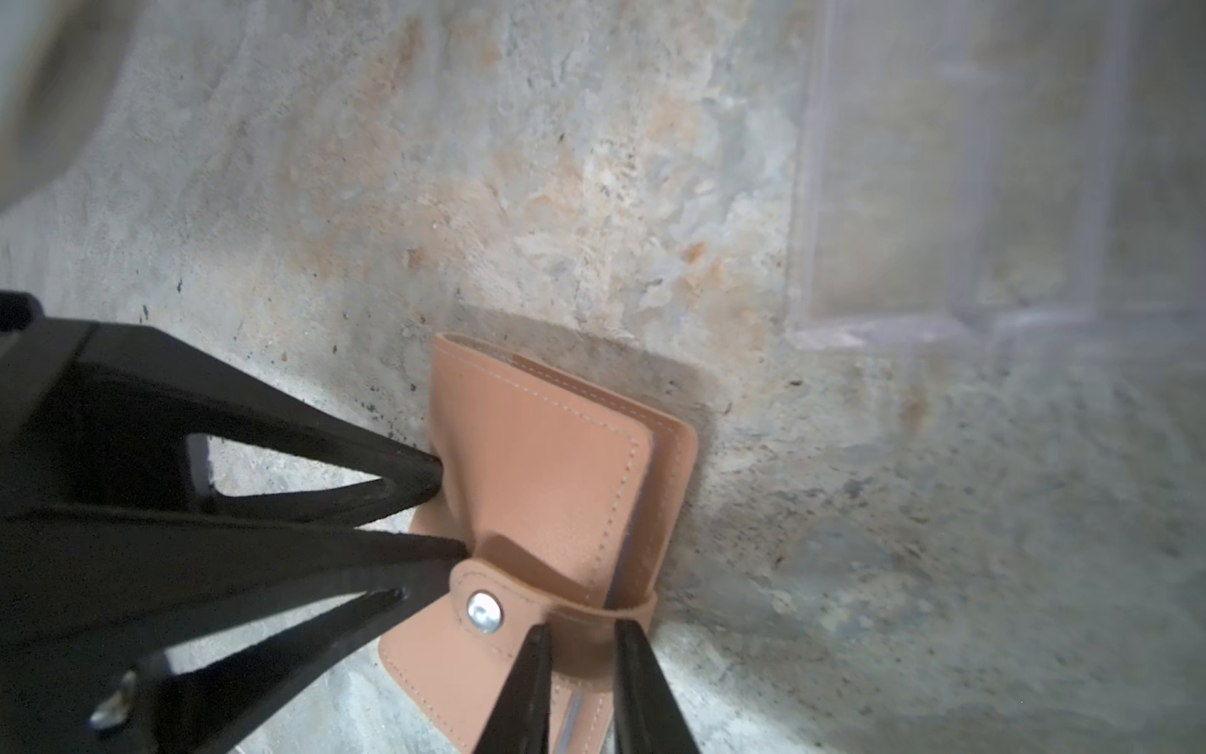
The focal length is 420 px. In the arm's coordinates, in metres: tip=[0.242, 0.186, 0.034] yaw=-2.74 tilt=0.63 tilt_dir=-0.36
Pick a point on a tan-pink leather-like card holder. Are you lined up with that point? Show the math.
Tan-pink leather-like card holder: pixel (567, 464)
Spot straight below the gripper: (590, 637)
Gap right in the image: about -0.010 m
Gap up in the image: about 0.036 m
Image right, in the arm's axes = (cos(yaw), sin(yaw)) = (cos(-2.74), sin(-2.74)) = (-0.920, -0.391)
Image up, in the arm's axes = (-sin(yaw), cos(yaw)) = (0.391, -0.920)
Move = gap right * image right + gap up * image up = -0.010 * (-0.920, -0.391) + 0.036 * (0.391, -0.920) = (0.023, -0.029) m
Goal = tip + move = (0.242, 0.186) + (0.023, -0.029) = (0.265, 0.157) m
Distance to move = sqrt(0.023^2 + (-0.029)^2) = 0.037 m
Lined up (within 0.02 m)? 0.037 >= 0.02, so no
